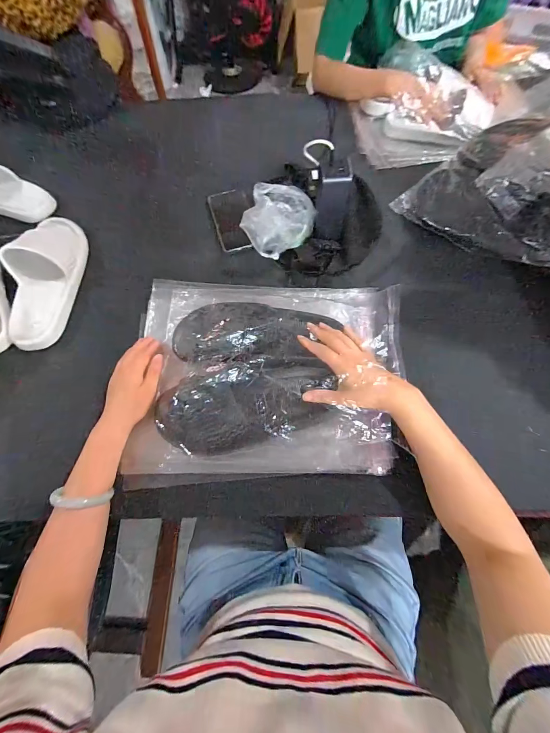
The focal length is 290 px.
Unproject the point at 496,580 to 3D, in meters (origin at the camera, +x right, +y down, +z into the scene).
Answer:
(0.228, 0.221, 0.299)

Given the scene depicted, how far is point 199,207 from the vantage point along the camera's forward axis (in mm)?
983

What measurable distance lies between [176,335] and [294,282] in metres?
0.225

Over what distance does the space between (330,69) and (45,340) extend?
35.80 inches

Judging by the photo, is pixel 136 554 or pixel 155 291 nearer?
pixel 155 291

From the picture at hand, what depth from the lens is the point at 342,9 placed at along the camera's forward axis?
0.702m

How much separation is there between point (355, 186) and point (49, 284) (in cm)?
62.5

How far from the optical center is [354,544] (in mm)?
523

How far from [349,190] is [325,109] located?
31.8cm

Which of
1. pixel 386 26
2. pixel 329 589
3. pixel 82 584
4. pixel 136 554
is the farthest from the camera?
pixel 136 554

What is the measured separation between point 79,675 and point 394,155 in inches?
36.75

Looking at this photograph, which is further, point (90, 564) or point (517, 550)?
point (90, 564)

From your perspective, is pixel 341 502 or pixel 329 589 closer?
pixel 329 589

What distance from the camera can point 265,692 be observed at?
24.7 centimetres

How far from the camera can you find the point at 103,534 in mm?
381

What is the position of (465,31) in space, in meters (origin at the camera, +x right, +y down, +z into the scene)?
(0.492, -0.867, 0.749)

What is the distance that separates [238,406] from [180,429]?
0.087 meters

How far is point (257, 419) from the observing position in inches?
16.70

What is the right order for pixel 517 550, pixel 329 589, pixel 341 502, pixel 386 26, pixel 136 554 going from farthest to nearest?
pixel 136 554
pixel 386 26
pixel 341 502
pixel 329 589
pixel 517 550

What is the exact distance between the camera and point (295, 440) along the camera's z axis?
0.423m

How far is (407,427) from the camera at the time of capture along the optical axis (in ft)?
1.209

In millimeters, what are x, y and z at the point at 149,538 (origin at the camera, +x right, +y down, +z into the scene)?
(-460, 631, 1059)

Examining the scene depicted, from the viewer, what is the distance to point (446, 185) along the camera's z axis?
0.532 m
